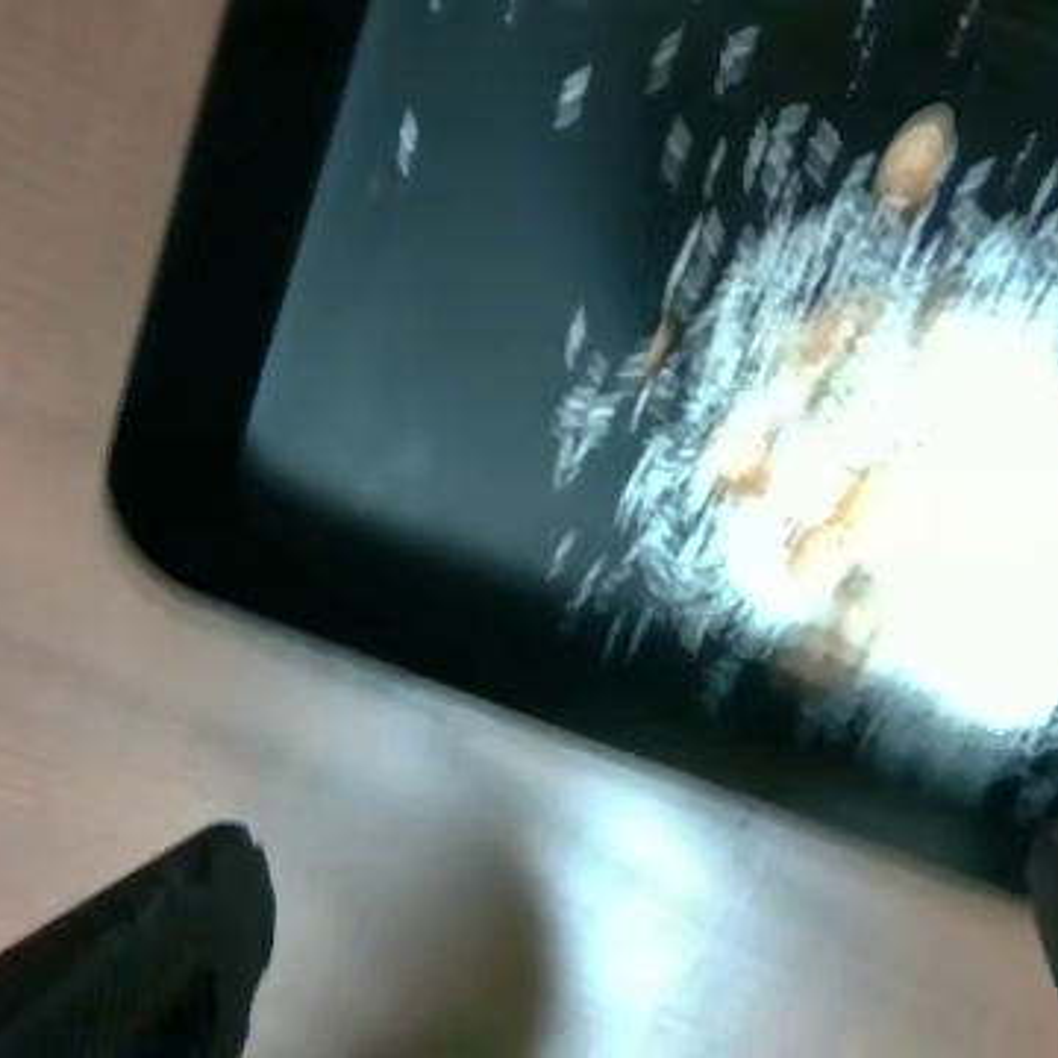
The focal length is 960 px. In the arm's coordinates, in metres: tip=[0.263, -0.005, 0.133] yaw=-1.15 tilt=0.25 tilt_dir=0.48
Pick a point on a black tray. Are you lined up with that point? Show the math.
Black tray: pixel (351, 377)
Going straight down, the gripper lands at: (648, 547)
Error right in the picture ≈ -0.072 m
Error up in the picture ≈ 0.041 m
Picture right, in the arm's axes = (cos(yaw), sin(yaw)) = (cos(-1.15), sin(-1.15)) = (0.408, -0.913)
Picture up, in the arm's axes = (-sin(yaw), cos(yaw)) = (0.913, 0.408)
Move = error right · picture right + error up · picture up = -0.072 · (0.408, -0.913) + 0.041 · (0.913, 0.408) = (0.008, 0.082) m
New position = tip + move = (0.263, -0.005) + (0.008, 0.082) = (0.271, 0.077) m
Length of the move = √(0.008² + 0.082²) = 0.082 m
Lined up (within 0.02 m)? 0.082 ≥ 0.02, so no
